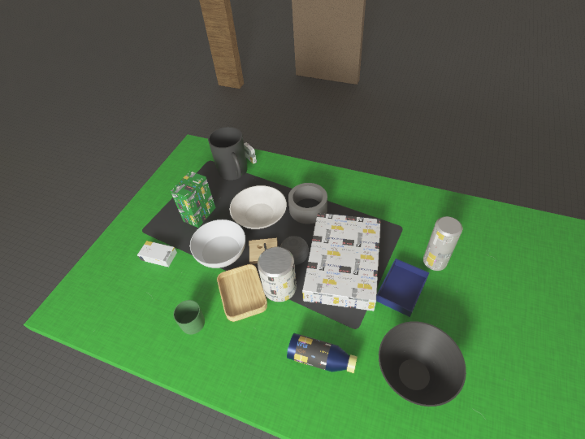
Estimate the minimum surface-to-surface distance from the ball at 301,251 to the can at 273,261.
0.014 metres.

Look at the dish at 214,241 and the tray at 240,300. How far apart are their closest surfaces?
0.012 metres.

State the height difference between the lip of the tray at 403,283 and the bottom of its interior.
0.021 metres.

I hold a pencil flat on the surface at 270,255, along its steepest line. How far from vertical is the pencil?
90 degrees.

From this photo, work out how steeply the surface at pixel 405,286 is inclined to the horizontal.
0 degrees.

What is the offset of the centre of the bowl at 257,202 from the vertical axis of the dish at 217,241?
0.142 metres.

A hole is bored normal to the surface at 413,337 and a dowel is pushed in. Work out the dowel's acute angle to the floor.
32 degrees.

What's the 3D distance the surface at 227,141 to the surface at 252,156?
0.081 metres.

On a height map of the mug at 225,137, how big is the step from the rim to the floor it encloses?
0.112 metres.

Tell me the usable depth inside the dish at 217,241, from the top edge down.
0.040 metres.

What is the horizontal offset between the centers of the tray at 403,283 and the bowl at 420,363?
0.183 metres.

